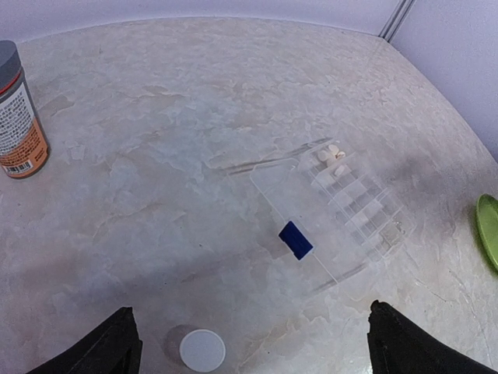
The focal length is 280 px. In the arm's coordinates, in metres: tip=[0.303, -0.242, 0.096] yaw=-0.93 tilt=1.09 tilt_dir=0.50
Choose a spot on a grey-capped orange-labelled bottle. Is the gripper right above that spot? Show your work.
Grey-capped orange-labelled bottle: pixel (25, 148)
Where the gripper would land: (219, 338)
Error right in the picture: about -0.168 m
Error up in the picture: about 0.108 m
Picture right, in the arm's axes = (cos(yaw), sin(yaw)) = (cos(-0.93), sin(-0.93)) = (0.598, -0.802)
Picture up, in the arm's axes = (-sin(yaw), cos(yaw)) = (0.802, 0.598)
Move = error right * picture right + error up * picture up = -0.168 * (0.598, -0.802) + 0.108 * (0.802, 0.598) = (-0.014, 0.199) m
New position = tip + move = (0.303, -0.242) + (-0.014, 0.199) = (0.289, -0.043) m
Distance to move = sqrt((-0.014)^2 + 0.199^2) = 0.199 m
Lined up (within 0.02 m)? 0.199 >= 0.02, so no
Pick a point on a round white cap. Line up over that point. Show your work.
Round white cap: pixel (203, 351)
Where the gripper would land: (219, 338)
Error right in the picture: about -0.011 m
Error up in the picture: about -0.009 m
Picture right, in the arm's axes = (cos(yaw), sin(yaw)) = (cos(-0.93), sin(-0.93)) = (0.598, -0.802)
Picture up, in the arm's axes = (-sin(yaw), cos(yaw)) = (0.802, 0.598)
Move = error right * picture right + error up * picture up = -0.011 * (0.598, -0.802) + (-0.009) * (0.802, 0.598) = (-0.014, 0.003) m
New position = tip + move = (0.303, -0.242) + (-0.014, 0.003) = (0.289, -0.239) m
Distance to move = sqrt((-0.014)^2 + 0.003^2) = 0.014 m
Already lined up (within 0.02 m)? 0.014 < 0.02, so yes
